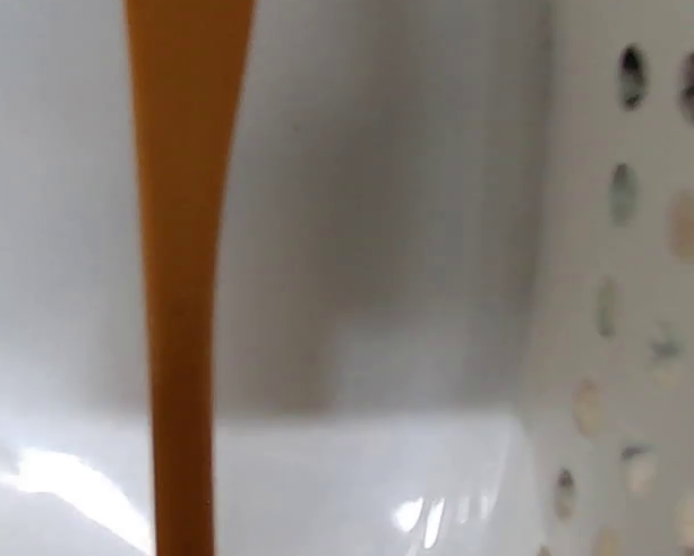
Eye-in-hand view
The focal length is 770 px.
[request] How distant is point (268, 374) from point (258, 537) (inches)?
[reply] 1.3 inches
[request] Along the viewing direction, how far away is point (337, 405) (inches)?
[reply] 4.8 inches
[request] What distance is point (301, 155) from the camera at (inches)?
[reply] 4.3 inches
[request] Estimate the camera's range to point (268, 374). Use inches.
[reply] 4.7 inches
[request] What is the distance between the camera and point (524, 338) (inches)?
[reply] 4.8 inches
[request] Of point (162, 253) and point (16, 452), is the latter farther from the camera? Write 1 for yes and 0 for no.
[reply] 1
[request] Estimate how far from the lens point (258, 537) is. Use inches.
[reply] 5.1 inches
